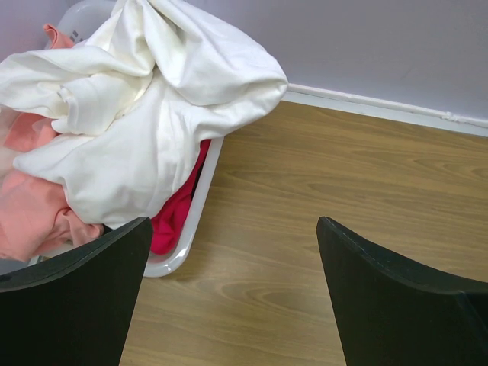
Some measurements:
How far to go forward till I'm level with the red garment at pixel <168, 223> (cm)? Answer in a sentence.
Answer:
Moving straight along its axis, the tool tip reaches the level of the red garment at pixel <168, 223> after 11 cm.
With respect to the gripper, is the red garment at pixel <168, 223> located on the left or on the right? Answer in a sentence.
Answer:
To grasp the red garment at pixel <168, 223>, the jaws have to slide left.
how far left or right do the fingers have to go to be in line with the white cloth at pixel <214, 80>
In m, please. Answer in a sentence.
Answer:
The left/right displacement of the white cloth at pixel <214, 80> relative to the tool tip is 0.02 m to the left.
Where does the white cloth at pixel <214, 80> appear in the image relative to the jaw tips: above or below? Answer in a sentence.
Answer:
The white cloth at pixel <214, 80> appears above the jaw tips in the image.
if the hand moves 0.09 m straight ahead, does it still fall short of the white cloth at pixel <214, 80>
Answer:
Yes
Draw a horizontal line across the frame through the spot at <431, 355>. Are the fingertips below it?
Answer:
No.
